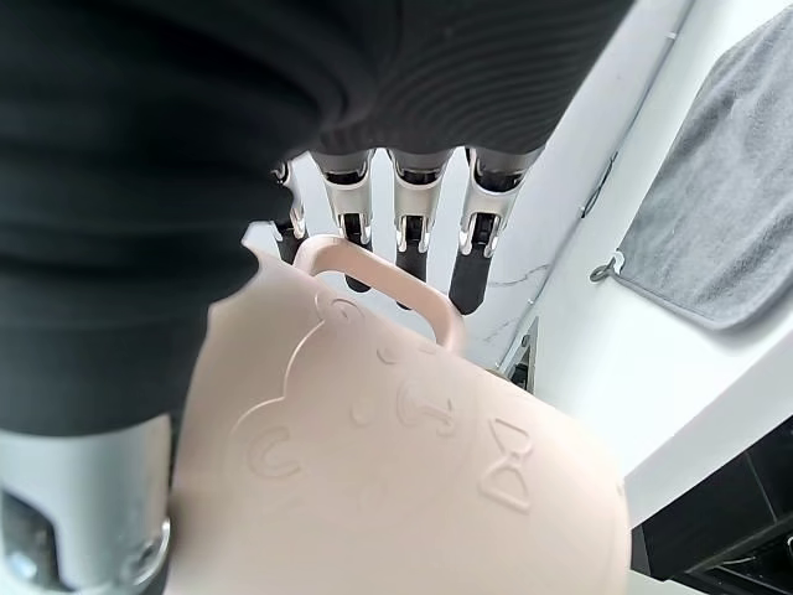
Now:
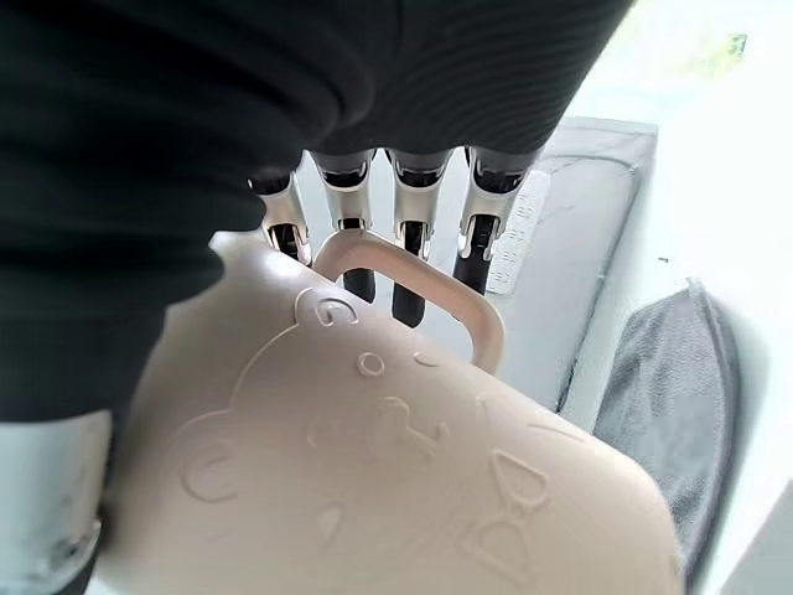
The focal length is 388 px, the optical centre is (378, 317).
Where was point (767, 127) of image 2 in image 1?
out of view
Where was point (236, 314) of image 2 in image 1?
moved
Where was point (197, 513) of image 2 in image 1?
moved
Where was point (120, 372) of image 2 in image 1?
on the gripper
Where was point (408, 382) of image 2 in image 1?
moved
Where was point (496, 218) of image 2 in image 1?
on the gripper
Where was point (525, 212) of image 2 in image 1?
out of view
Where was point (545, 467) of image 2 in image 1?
moved
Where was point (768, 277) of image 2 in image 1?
out of view
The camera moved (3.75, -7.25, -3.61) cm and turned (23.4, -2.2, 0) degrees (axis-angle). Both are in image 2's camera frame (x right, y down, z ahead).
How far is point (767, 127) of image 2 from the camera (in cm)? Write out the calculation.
In image 1: out of view, so can't triangulate
Depth by eye: about 25.1 cm
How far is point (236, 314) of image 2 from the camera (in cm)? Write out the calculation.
In image 1: it moved, so can't triangulate
Depth by eye: about 8.2 cm
